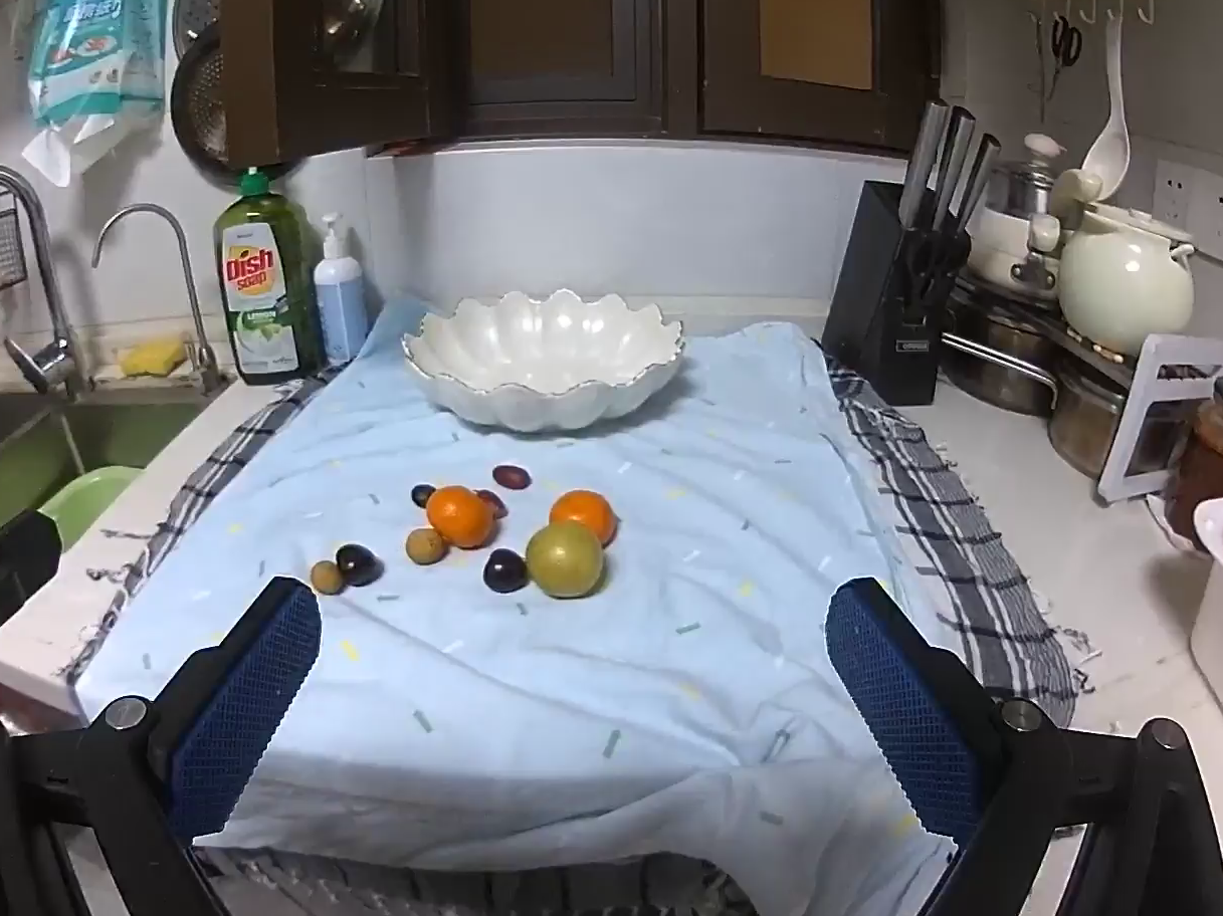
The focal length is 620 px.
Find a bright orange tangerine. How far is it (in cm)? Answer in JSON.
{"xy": [459, 516], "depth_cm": 41.3}
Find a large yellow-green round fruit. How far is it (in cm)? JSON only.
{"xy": [565, 559], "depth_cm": 36.7}
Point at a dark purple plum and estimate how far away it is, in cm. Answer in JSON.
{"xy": [359, 565], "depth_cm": 38.5}
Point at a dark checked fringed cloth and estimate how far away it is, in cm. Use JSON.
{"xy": [958, 507], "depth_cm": 44.3}
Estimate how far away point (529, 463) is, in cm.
52.8
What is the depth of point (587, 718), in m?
0.288
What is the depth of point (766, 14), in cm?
67.4
